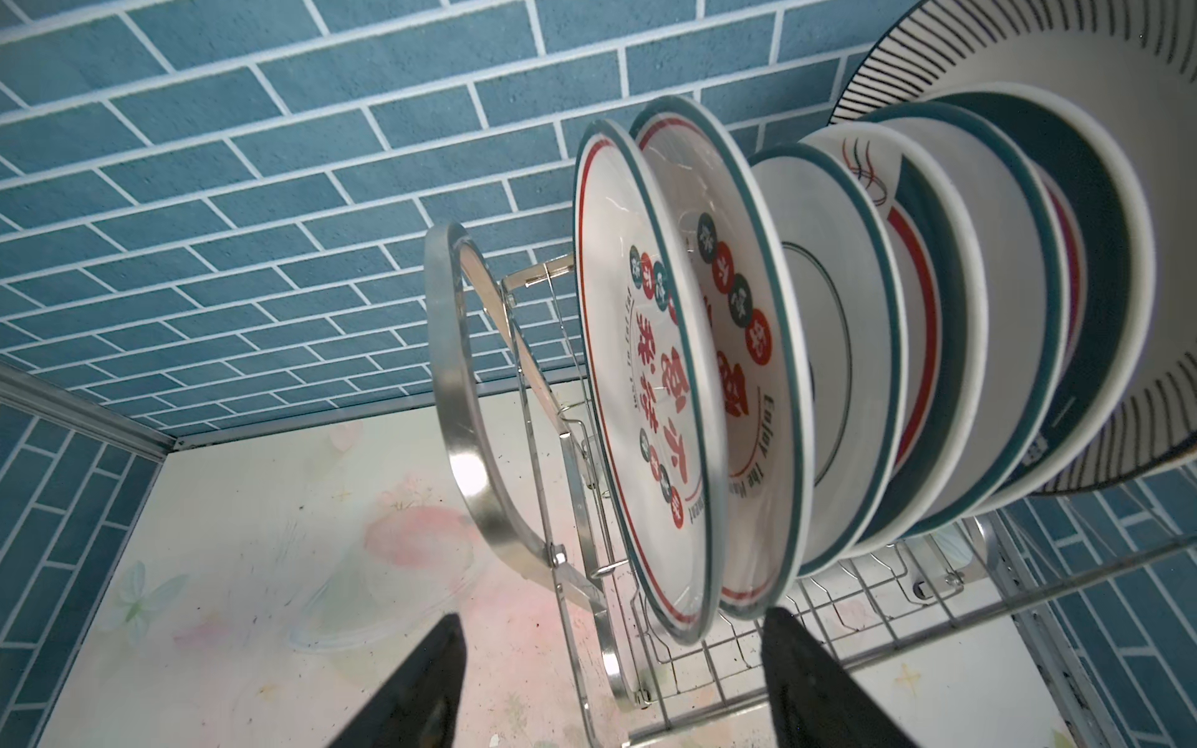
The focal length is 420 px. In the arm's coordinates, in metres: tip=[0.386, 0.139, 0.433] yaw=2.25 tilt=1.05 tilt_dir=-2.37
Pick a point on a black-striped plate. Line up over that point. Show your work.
Black-striped plate: at (1037, 38)
Going straight down, the gripper lands at: (665, 674)
Offset right in the picture ≈ 0.164 m
Offset up in the picture ≈ 0.180 m
Picture right, in the arm's axes = (cos(yaw), sin(yaw)) = (cos(2.25), sin(2.25)) = (-0.628, 0.778)
Picture up, in the arm's axes = (-sin(yaw), cos(yaw)) = (-0.778, -0.628)
Move = offset right · picture right + offset up · picture up = 0.164 · (-0.628, 0.778) + 0.180 · (-0.778, -0.628) = (-0.243, 0.015) m
New position = tip + move = (0.386, 0.139) + (-0.243, 0.015) = (0.143, 0.154) m
Length of the move = √((-0.243)² + 0.015²) = 0.243 m
Already lined up (within 0.02 m)? 0.243 ≥ 0.02, so no
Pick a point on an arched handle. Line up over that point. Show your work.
Arched handle: at (454, 389)
Going straight down, the gripper lands at: (665, 674)
Offset right in the picture ≈ -0.057 m
Offset up in the picture ≈ 0.071 m
Picture right, in the arm's axes = (cos(yaw), sin(yaw)) = (cos(2.25), sin(2.25)) = (-0.628, 0.778)
Picture up, in the arm's axes = (-sin(yaw), cos(yaw)) = (-0.778, -0.628)
Move = offset right · picture right + offset up · picture up = -0.057 · (-0.628, 0.778) + 0.071 · (-0.778, -0.628) = (-0.019, -0.089) m
New position = tip + move = (0.386, 0.139) + (-0.019, -0.089) = (0.367, 0.050) m
Length of the move = √((-0.019)² + (-0.089)²) = 0.091 m
Already lined up (within 0.02 m)? 0.091 ≥ 0.02, so no
